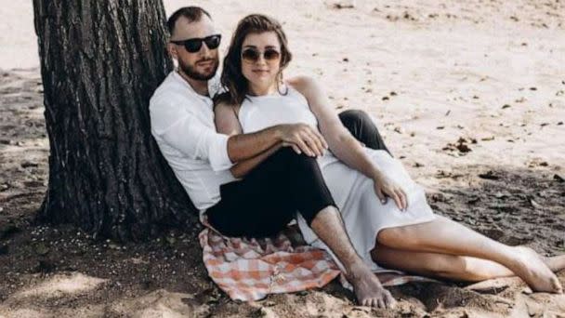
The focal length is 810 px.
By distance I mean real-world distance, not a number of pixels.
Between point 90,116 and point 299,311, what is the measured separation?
1.60m

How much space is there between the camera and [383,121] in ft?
25.1

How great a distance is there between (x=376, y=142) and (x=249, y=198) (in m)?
0.91

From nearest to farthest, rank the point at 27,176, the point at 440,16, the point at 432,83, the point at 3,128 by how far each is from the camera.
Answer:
the point at 27,176 → the point at 3,128 → the point at 432,83 → the point at 440,16

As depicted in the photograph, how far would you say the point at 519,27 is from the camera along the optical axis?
12.5 m

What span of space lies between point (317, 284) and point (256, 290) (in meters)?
0.32

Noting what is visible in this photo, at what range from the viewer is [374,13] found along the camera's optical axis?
43.4 ft

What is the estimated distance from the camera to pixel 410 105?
324 inches

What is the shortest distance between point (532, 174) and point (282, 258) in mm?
2588

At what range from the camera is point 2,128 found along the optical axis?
7223mm

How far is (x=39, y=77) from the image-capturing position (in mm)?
9312

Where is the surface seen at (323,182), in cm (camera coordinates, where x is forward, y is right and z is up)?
(419, 21, -12)

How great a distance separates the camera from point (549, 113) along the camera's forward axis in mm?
7910

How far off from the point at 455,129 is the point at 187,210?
11.3 feet

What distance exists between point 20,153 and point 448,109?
4104 mm

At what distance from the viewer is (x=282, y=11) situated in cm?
1322

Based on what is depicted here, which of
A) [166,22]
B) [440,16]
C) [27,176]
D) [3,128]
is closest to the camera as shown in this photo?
[166,22]

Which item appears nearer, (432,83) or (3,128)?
(3,128)

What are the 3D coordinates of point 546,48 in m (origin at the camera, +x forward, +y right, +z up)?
(10.94, 3.59, 1.49)

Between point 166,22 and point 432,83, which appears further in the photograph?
point 432,83

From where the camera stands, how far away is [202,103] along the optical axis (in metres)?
4.48

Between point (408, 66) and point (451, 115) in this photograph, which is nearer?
point (451, 115)

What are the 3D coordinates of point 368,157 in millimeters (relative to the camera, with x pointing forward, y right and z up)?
(4488, 479, 8)
